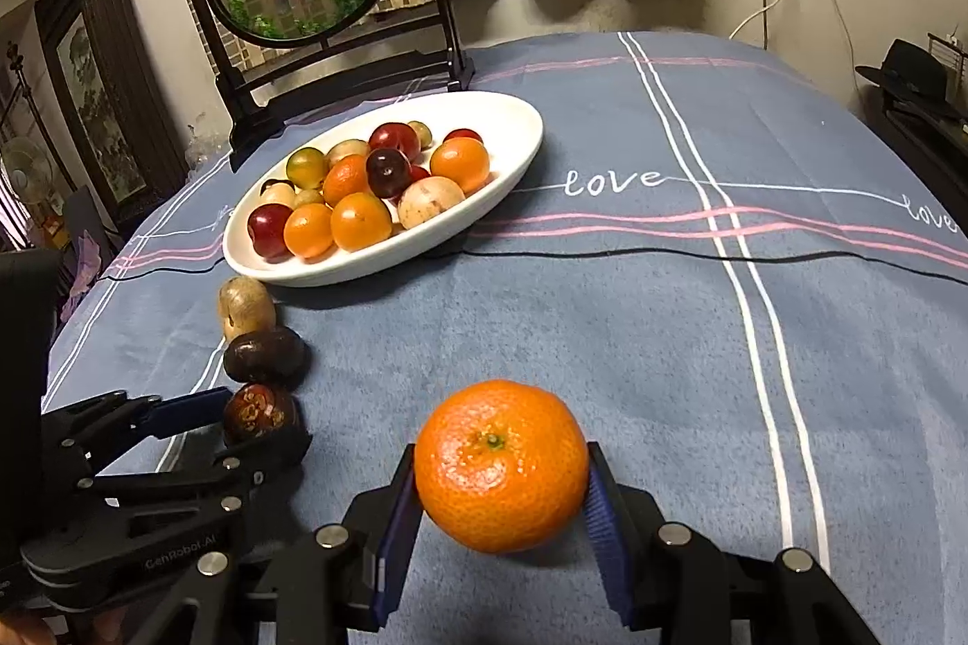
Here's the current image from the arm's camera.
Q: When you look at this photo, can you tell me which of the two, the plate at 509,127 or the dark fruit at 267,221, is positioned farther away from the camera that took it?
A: The plate
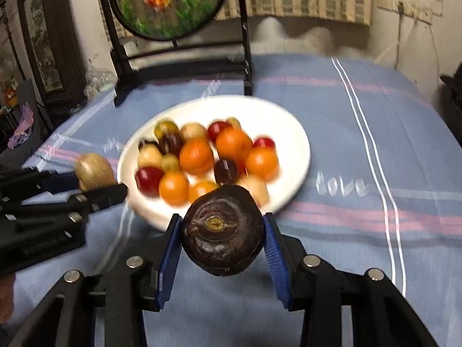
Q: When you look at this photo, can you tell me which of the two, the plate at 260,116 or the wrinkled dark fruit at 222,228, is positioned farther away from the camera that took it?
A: The plate
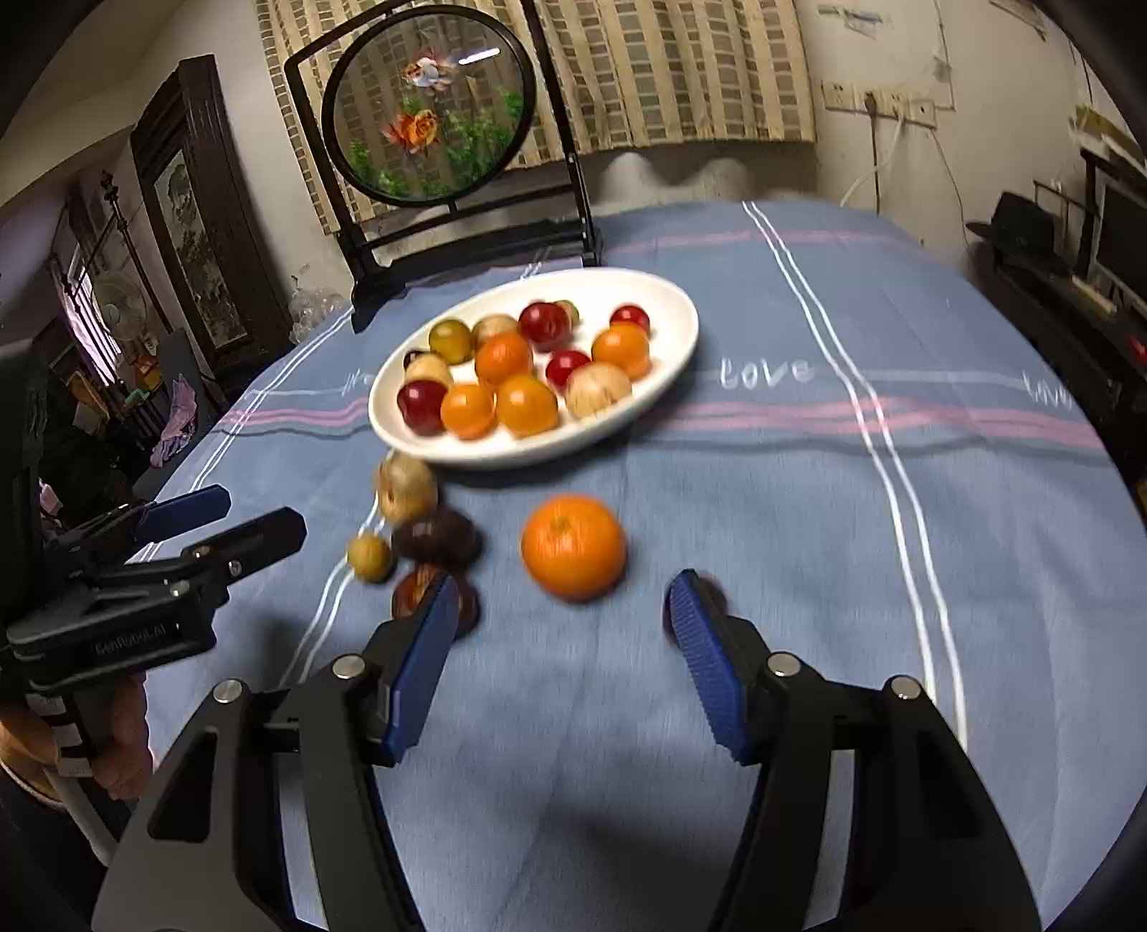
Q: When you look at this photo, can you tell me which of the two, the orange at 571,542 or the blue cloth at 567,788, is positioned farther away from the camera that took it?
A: The orange
